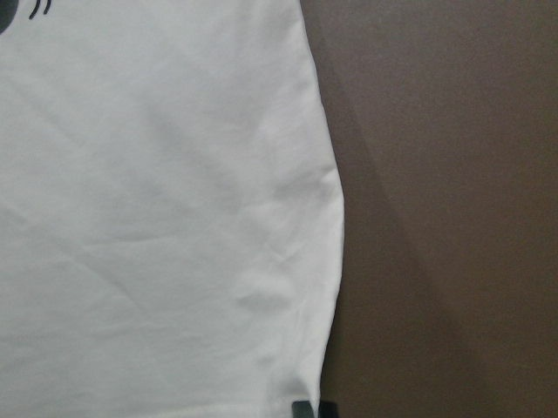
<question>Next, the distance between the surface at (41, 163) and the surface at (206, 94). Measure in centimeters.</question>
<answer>It comes to 10.9 centimeters.</answer>
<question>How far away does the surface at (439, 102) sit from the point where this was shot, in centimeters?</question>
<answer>It's 20.3 centimeters away.</answer>
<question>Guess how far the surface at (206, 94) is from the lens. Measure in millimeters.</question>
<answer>Roughly 224 millimeters.</answer>
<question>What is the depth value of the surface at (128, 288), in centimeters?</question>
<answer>Roughly 22.4 centimeters from the viewpoint.</answer>
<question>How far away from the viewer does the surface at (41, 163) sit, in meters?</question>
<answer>Maybe 0.240 meters.</answer>
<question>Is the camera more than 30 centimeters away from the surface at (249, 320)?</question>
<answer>nope</answer>
